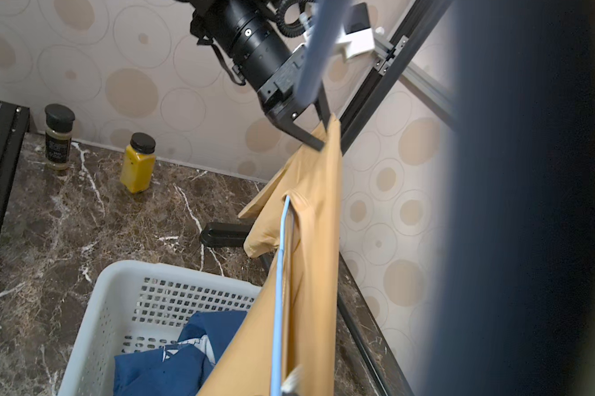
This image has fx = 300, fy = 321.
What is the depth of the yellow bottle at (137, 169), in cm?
55.9
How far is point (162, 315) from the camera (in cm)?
43.4
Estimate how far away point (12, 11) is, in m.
0.492
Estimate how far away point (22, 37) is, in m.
0.519
